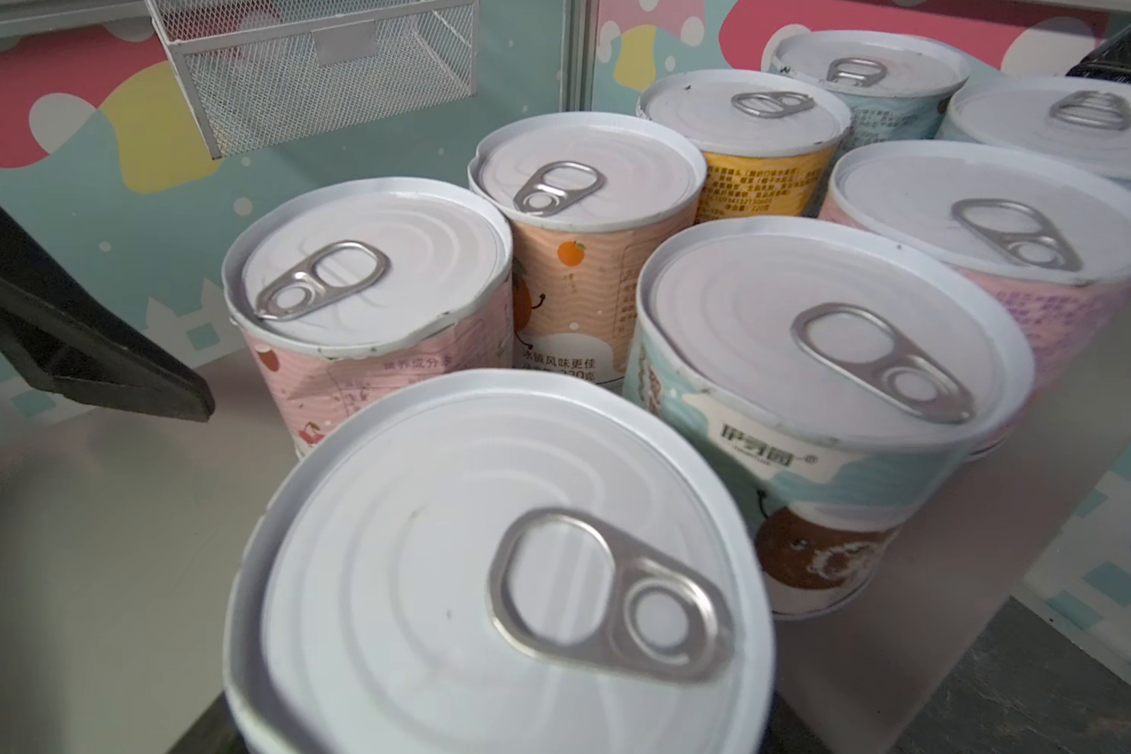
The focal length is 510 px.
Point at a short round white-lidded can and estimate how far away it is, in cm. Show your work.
Pixel: (499, 658)
Edge pixels: (228, 612), (768, 612)
Span in the image = 768 − 228 = 540 px
True span ≈ 7.3 cm
Distance = focal length × true span / span in the image = 510 × 7.3 / 540 = 6.9 cm
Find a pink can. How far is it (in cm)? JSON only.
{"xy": [1042, 230], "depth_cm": 12.9}
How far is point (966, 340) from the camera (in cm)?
10.3
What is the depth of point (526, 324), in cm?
17.0
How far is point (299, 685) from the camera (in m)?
0.07
